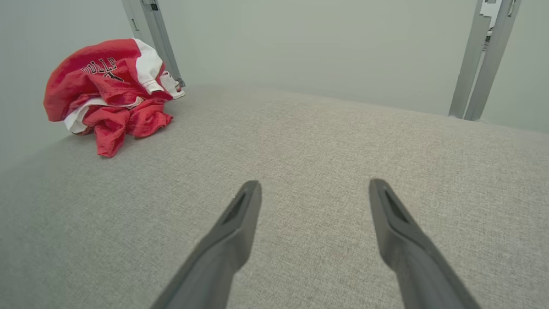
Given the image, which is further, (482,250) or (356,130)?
(356,130)

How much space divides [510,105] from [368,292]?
2.125 ft

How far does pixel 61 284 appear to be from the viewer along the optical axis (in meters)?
0.242

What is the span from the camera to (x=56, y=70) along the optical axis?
42.6cm

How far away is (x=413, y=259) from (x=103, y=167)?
0.391 metres

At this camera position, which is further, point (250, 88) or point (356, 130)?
point (250, 88)

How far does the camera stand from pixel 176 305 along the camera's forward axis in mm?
62

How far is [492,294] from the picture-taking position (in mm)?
161

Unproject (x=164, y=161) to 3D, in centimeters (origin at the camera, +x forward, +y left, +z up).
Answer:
(35.3, 13.6, -0.9)

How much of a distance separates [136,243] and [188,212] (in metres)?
0.051

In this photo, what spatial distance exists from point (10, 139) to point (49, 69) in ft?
0.642

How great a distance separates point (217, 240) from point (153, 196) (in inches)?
9.71

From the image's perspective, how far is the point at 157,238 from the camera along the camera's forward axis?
0.256 meters

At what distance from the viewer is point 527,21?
0.481 meters

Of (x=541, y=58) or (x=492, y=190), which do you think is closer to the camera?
(x=492, y=190)

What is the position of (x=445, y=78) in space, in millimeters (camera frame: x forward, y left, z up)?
(612, -410, 183)

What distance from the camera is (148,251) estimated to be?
0.805 ft

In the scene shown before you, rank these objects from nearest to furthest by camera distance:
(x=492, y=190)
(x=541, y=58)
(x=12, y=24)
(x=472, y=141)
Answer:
(x=492, y=190) → (x=472, y=141) → (x=541, y=58) → (x=12, y=24)

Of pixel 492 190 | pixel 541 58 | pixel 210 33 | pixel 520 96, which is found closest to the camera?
pixel 492 190

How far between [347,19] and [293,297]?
2.222ft

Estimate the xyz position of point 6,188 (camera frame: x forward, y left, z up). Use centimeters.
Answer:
(37.4, 34.8, -4.4)

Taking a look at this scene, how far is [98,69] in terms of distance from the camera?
1.467 feet

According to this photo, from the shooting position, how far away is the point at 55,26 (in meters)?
0.736
